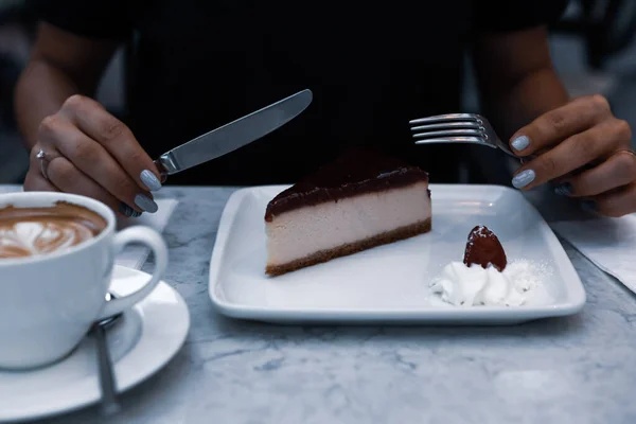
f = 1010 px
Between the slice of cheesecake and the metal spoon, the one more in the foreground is the metal spoon.
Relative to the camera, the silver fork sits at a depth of 639 mm.
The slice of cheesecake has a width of 58 mm.
